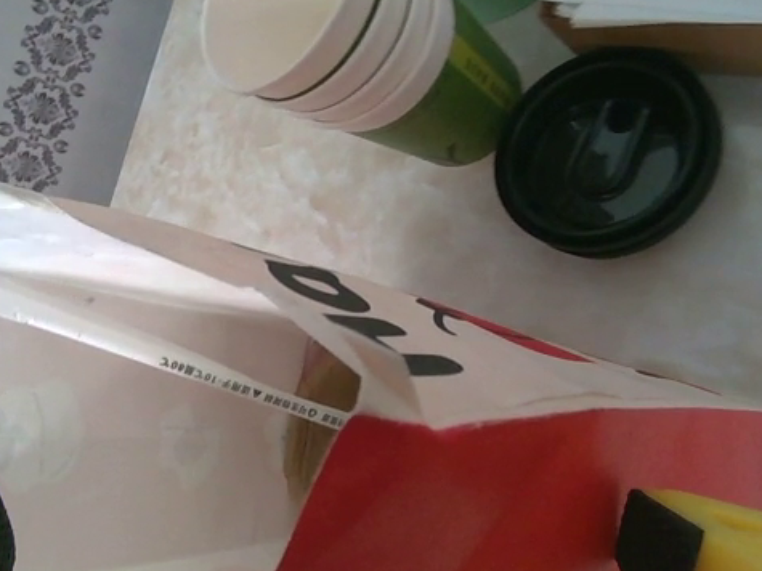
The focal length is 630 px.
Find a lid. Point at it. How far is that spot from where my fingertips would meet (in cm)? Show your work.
Where the fingertips would meet: at (317, 522), depth ≈ 9.3 cm
Lid: at (607, 157), depth ≈ 27.7 cm
Ahead = object depth − fingertip depth = 27.7 − 9.3 = 18.4 cm
Right of the fingertips ≈ 12.9 cm
Down from the fingertips ≈ -9.1 cm
Total distance = √(ahead² + right² + down²) = √(18.4² + 12.9² + (-9.1)²) = 24.2 cm
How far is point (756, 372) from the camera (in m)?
0.246
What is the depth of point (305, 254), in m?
0.430
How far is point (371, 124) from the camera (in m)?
0.270
